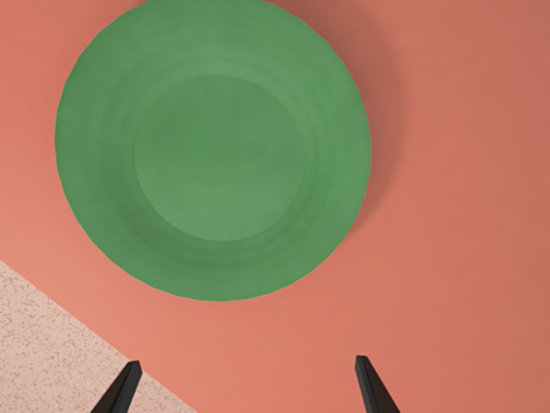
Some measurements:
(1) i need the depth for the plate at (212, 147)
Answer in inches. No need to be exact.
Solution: 11
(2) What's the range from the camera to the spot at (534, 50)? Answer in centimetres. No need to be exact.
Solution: 28
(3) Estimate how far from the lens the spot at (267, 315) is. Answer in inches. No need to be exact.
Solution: 14
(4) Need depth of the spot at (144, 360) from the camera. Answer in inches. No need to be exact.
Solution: 14
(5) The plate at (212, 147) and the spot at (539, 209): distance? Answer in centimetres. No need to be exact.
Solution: 33
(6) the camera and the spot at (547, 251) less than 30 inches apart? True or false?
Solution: true
